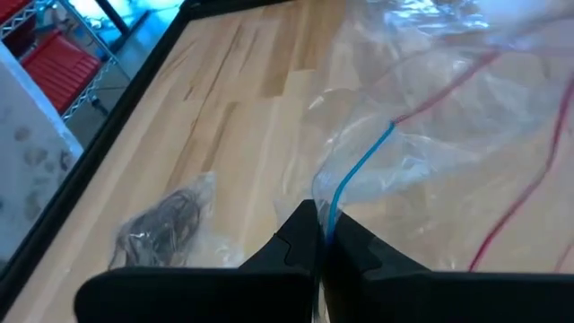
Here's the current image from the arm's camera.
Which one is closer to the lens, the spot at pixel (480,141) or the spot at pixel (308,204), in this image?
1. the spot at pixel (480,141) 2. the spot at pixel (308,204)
2
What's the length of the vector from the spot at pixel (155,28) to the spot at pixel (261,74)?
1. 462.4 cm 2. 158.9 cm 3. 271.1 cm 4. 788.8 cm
3
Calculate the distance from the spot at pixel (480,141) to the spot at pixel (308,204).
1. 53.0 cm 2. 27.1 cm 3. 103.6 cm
2
